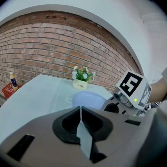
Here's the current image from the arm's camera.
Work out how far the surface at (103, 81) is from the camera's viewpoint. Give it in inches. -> Estimated at 26.0 inches.
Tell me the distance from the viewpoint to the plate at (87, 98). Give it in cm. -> I'd estimate 30.5 centimetres.
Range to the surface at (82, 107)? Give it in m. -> I'd say 0.102 metres.
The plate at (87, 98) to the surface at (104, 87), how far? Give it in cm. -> Just about 50.5 centimetres.
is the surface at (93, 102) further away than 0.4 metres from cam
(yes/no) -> No.
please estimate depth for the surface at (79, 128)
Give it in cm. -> I'd say 13.5 centimetres.
